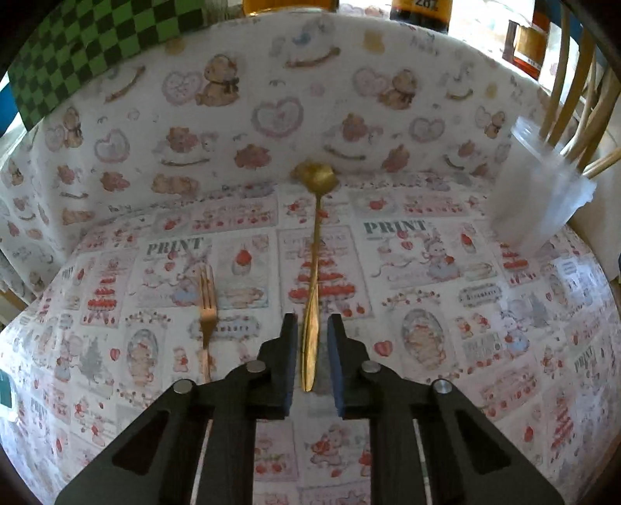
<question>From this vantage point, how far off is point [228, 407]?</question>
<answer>About 0.057 meters</answer>
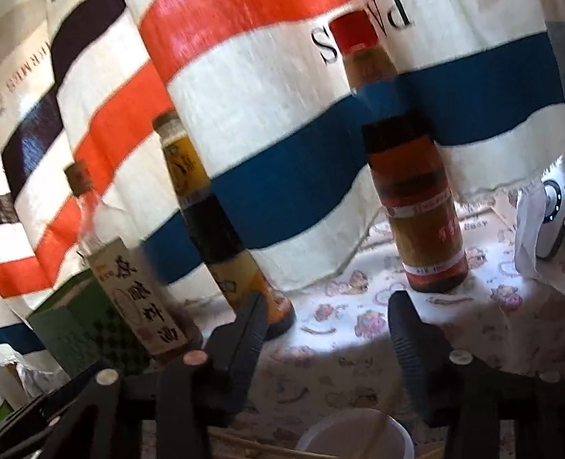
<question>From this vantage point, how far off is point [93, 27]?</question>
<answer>About 0.234 meters</answer>
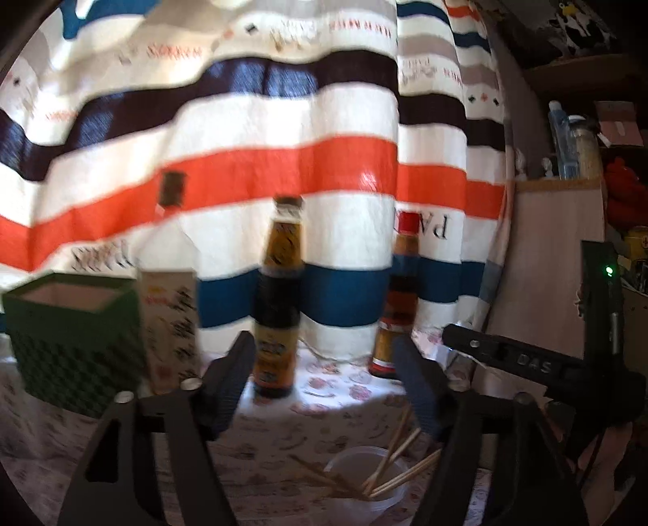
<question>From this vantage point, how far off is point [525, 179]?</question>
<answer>About 0.293 meters</answer>
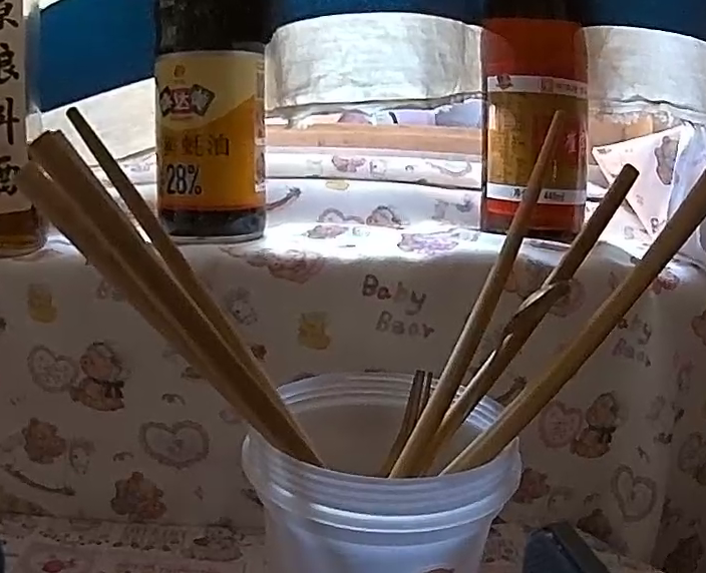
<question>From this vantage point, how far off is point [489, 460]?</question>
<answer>About 0.182 meters</answer>
